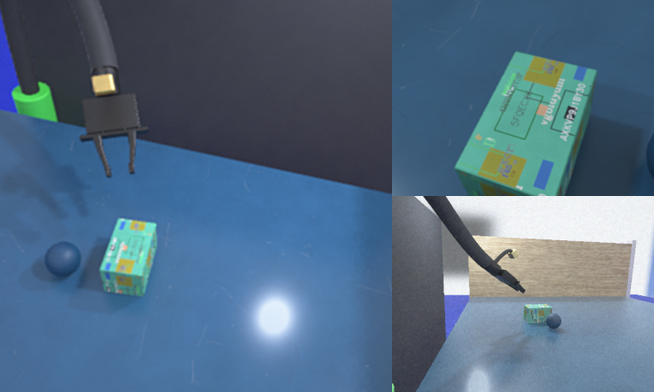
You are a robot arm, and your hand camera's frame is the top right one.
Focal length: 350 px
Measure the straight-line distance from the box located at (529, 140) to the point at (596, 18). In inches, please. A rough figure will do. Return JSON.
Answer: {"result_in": 8}
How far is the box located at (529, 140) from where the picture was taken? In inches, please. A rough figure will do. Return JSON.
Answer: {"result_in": 9}
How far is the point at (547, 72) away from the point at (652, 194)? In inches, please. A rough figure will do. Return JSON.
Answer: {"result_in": 5}
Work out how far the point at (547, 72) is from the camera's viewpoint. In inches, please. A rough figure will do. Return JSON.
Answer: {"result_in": 10}
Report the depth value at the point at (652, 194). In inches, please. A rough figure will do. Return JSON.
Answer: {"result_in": 10}
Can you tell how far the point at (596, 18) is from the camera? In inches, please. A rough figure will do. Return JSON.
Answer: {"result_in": 15}
